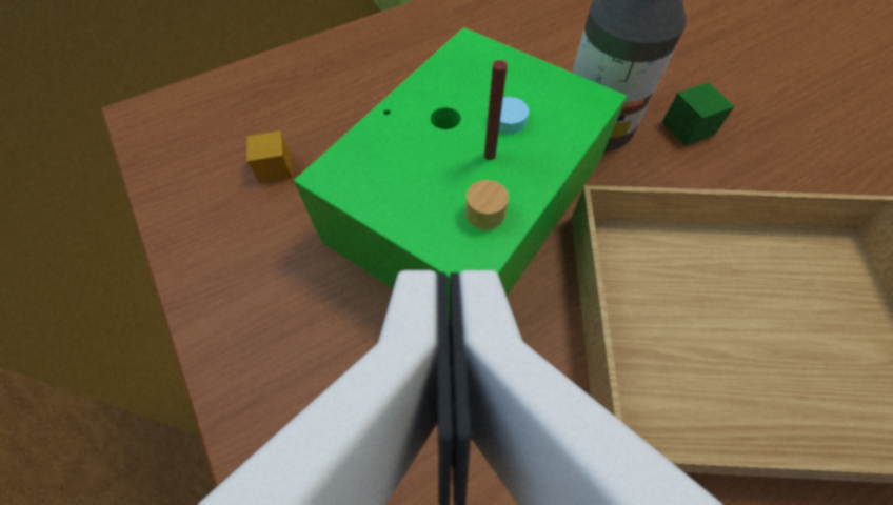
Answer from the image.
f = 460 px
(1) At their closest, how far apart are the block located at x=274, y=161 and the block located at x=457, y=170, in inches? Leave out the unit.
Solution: 2
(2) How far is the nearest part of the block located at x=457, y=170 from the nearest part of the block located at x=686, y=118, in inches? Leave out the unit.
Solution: 3
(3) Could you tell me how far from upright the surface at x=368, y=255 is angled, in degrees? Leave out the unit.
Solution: 0
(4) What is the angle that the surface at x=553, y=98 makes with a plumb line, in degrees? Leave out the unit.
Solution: 90
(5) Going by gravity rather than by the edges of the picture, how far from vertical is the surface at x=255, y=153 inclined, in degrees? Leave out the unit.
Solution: 90
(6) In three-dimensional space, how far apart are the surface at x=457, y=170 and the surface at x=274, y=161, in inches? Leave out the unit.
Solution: 6
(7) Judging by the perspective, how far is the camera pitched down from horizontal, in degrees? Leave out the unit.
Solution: 60
